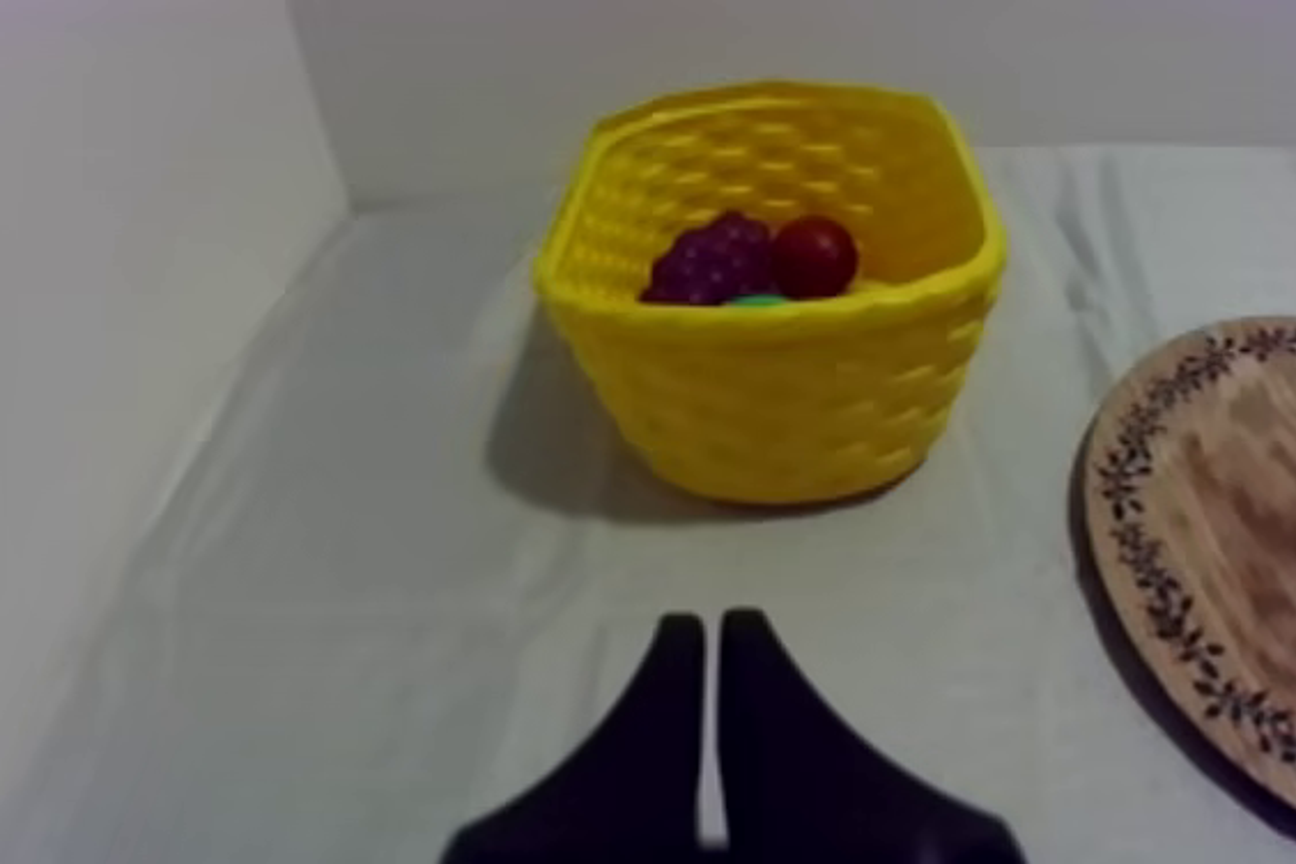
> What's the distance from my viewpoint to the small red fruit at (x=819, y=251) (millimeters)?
Around 461 mm
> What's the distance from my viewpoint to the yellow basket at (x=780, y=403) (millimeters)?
Around 347 mm
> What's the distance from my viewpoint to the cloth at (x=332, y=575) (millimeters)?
Around 406 mm
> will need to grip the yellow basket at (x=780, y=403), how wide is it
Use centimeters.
Around 18 cm
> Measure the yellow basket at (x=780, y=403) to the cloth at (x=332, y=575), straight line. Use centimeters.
Around 23 cm
